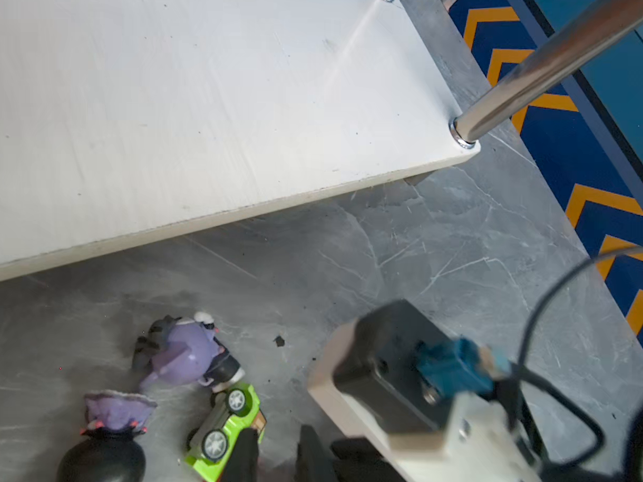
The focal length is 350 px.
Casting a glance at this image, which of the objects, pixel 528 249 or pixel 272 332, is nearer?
pixel 272 332

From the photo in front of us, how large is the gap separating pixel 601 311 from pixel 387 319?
1.592ft

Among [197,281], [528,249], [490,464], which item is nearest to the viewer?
[490,464]

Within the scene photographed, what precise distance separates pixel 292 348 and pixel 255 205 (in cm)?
10.4

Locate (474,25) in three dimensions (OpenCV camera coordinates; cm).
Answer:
(26.1, -35.4, 66.3)

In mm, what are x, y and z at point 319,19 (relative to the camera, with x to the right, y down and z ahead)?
(-4, -166, 288)

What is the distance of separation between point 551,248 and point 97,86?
0.517m

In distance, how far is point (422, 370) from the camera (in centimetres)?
13.1

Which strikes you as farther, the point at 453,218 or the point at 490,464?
the point at 453,218

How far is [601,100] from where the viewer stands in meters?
0.565

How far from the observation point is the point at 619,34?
249mm

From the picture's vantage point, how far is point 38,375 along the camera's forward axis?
16.3 centimetres

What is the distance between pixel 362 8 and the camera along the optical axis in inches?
13.03

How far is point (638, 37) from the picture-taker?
525 millimetres

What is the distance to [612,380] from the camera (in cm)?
44.7

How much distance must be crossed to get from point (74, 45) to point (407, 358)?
0.686 ft

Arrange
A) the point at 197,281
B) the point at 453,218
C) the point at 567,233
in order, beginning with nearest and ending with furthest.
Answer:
the point at 197,281 → the point at 453,218 → the point at 567,233

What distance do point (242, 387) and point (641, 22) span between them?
313 mm

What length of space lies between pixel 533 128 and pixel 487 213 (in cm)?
28.0

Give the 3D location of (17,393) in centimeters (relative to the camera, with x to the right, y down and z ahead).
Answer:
(-15.0, 7.1, 15.6)

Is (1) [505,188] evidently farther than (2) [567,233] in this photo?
No

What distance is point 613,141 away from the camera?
0.564 m

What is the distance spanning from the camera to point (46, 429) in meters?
0.159
